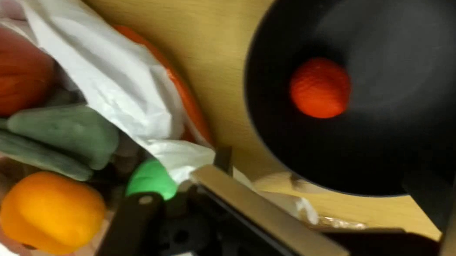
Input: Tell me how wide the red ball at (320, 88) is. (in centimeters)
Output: 4.3 centimeters
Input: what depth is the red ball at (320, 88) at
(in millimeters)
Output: 218 millimeters
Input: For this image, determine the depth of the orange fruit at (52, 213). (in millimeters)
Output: 237 millimeters
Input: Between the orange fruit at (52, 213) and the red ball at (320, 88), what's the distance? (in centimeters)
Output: 21.6 centimeters
